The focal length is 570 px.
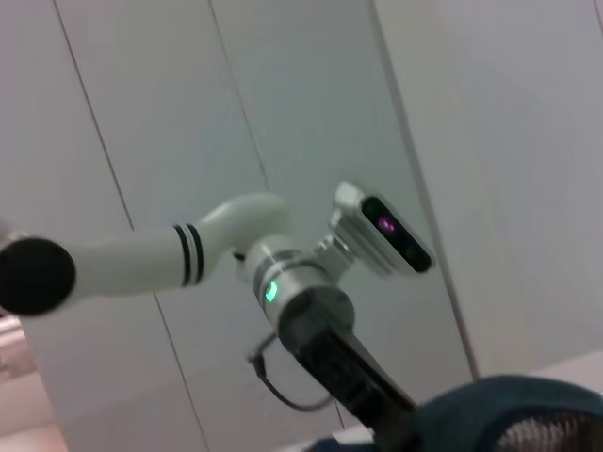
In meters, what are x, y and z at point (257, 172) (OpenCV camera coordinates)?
(-0.128, -0.142, 1.461)

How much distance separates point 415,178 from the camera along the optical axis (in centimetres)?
145.5

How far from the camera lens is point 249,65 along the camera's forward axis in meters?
1.42

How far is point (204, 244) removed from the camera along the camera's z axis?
0.51 m

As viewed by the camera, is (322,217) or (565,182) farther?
(322,217)

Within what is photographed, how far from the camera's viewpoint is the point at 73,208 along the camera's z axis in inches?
57.72

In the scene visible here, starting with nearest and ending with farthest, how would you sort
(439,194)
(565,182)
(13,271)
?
(13,271), (565,182), (439,194)

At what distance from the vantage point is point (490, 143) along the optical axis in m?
0.96

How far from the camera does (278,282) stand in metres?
0.43

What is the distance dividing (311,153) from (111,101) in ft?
1.69

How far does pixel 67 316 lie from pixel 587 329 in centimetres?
123.4

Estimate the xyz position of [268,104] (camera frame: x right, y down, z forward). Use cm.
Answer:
(-10.0, -30.9, 143.5)

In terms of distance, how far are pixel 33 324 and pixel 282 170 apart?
2.504ft

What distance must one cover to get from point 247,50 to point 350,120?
1.003ft

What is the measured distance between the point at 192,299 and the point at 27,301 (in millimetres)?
1103

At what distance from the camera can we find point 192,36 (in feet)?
4.62

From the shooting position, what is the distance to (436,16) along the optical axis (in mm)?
1019

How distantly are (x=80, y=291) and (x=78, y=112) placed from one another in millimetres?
1119

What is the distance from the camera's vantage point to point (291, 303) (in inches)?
15.91

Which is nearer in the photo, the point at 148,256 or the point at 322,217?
the point at 148,256

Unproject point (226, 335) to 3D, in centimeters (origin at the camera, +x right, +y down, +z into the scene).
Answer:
(-21.6, 28.7, 152.2)

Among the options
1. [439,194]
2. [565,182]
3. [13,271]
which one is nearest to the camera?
[13,271]

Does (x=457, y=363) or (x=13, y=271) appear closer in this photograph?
(x=13, y=271)
